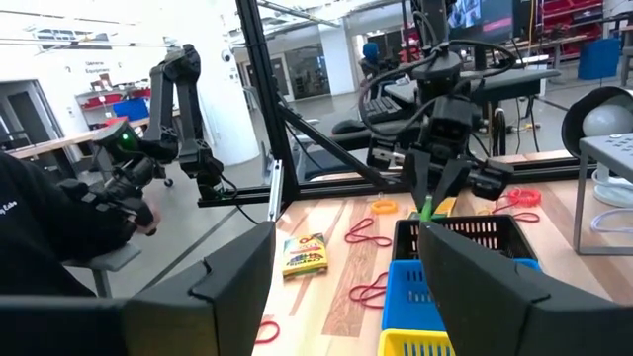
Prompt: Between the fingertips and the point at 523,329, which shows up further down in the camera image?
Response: The point at 523,329 is further down in the camera image.

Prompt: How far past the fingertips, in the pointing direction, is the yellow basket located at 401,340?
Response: That'd be 11.7 cm.

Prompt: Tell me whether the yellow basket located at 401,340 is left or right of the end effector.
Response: My answer: right.

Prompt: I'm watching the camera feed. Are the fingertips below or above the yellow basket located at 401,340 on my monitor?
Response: The fingertips appear above the yellow basket located at 401,340 in the picture.

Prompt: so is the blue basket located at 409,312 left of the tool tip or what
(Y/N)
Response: N

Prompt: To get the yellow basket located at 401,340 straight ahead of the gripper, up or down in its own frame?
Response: The gripper should go down.

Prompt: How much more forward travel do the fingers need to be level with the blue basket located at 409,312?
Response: 20.0 cm more.

